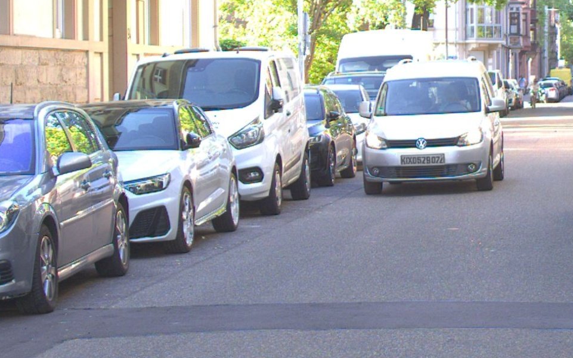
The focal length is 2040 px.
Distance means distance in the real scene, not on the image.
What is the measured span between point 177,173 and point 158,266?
1319 millimetres

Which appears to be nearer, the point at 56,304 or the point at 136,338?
the point at 136,338

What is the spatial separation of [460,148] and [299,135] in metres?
3.51

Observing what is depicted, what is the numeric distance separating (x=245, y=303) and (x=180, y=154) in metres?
4.95

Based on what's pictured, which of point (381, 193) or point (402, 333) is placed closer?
point (402, 333)

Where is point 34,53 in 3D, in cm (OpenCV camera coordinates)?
(-359, -178, 2923)

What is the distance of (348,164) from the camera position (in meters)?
30.0

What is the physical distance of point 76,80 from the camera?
103 feet

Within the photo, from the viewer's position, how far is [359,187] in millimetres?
29088

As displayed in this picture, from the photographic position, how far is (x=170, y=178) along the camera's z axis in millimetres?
18460

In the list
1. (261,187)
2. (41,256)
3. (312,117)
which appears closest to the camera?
(41,256)

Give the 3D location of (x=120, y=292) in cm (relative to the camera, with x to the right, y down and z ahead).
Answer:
(-123, 83, 1533)

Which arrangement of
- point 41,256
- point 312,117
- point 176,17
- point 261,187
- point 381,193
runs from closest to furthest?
point 41,256 → point 261,187 → point 312,117 → point 381,193 → point 176,17

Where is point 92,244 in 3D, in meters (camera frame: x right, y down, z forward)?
(-1.41, 0.47, 14.94)

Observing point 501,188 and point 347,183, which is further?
point 347,183

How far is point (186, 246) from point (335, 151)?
1108cm

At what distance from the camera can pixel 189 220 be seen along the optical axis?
60.6 feet

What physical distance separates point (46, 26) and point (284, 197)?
7428 millimetres

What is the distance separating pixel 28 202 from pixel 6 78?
48.4 ft

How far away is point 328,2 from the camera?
64.1 meters

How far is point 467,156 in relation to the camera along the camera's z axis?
89.5 feet

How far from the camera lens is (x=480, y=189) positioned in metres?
27.4

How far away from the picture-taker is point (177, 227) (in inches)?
729
